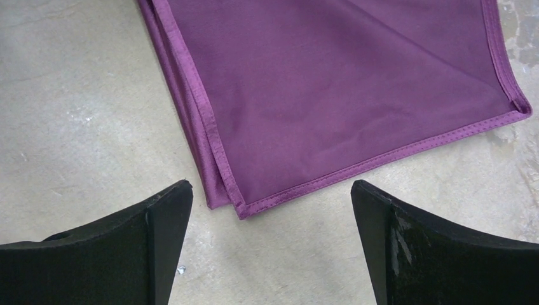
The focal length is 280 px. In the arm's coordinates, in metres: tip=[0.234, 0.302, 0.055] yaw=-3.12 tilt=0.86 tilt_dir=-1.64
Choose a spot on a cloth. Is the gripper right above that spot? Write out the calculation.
Cloth: pixel (322, 87)
Going straight down, the gripper lands at: (266, 176)
Gap right in the image: about 0.040 m
Gap up in the image: about 0.062 m
Image right, in the arm's axes = (cos(yaw), sin(yaw)) = (cos(-3.12), sin(-3.12)) = (-1.000, -0.022)
Image up, in the arm's axes = (-sin(yaw), cos(yaw)) = (0.022, -1.000)
Move = gap right * image right + gap up * image up = 0.040 * (-1.000, -0.022) + 0.062 * (0.022, -1.000) = (-0.039, -0.063) m
New position = tip + move = (0.234, 0.302) + (-0.039, -0.063) = (0.195, 0.239) m
Length of the move = sqrt((-0.039)^2 + (-0.063)^2) = 0.074 m
Lined up (within 0.02 m)? 0.074 >= 0.02, so no
